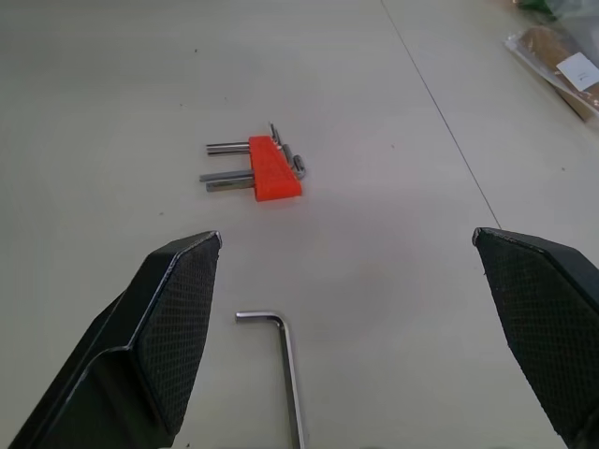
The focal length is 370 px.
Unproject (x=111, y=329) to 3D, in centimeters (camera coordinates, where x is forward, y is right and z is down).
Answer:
(6.1, -3.0, 1.7)

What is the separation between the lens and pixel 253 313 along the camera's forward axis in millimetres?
195

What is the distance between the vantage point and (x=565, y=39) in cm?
40.4

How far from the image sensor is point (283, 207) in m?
0.242

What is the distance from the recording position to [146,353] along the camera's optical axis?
0.199 feet

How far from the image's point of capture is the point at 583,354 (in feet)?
0.207

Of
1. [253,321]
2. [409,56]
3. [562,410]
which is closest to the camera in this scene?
[562,410]

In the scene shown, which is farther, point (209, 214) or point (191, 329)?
point (209, 214)

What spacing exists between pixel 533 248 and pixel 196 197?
186mm

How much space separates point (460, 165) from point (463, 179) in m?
0.015

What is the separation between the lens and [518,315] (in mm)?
82

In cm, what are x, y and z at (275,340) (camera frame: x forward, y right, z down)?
(19.3, -1.0, 6.1)

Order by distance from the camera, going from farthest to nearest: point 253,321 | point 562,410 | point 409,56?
point 409,56 → point 253,321 → point 562,410

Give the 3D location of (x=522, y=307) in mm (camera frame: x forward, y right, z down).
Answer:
(81, 50, 18)

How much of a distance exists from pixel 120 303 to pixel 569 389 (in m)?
0.083

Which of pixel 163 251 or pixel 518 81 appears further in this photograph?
pixel 518 81

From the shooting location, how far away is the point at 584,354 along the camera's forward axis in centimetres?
6.3

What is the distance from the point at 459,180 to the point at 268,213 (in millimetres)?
174

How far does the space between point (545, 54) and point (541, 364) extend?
0.436 meters

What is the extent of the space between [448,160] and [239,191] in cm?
19.1

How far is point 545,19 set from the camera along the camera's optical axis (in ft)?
1.398

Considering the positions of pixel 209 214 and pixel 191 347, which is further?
pixel 209 214

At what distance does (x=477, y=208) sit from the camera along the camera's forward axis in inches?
11.66
